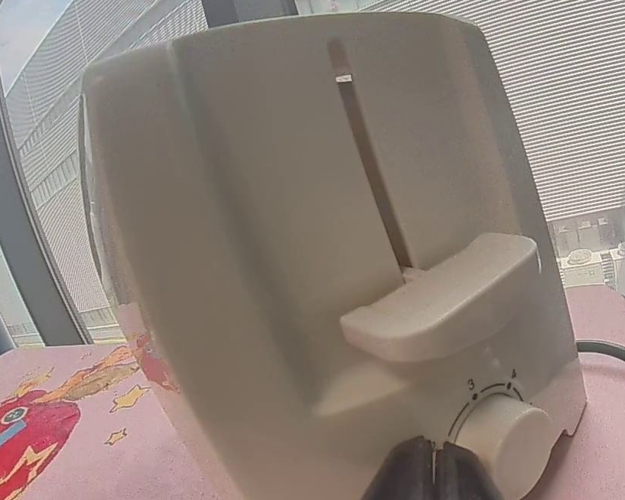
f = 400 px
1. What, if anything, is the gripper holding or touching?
The dark gripper tips are right by the round knob and seem to be touching or nearly touching it.
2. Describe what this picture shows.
A pale toaster with a lever and a knob stands on a pink patterned surface in front of a window, with dark gripper tips at the bottom edge.
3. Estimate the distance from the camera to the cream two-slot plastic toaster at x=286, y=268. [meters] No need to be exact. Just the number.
0.08
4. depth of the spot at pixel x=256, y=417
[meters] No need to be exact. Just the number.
0.08
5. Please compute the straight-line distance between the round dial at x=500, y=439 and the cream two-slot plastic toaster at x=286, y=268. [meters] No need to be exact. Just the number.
0.06
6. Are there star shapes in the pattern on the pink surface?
Yes, there are yellow stars on the pink surface.
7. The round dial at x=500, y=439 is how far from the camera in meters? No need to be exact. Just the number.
0.08
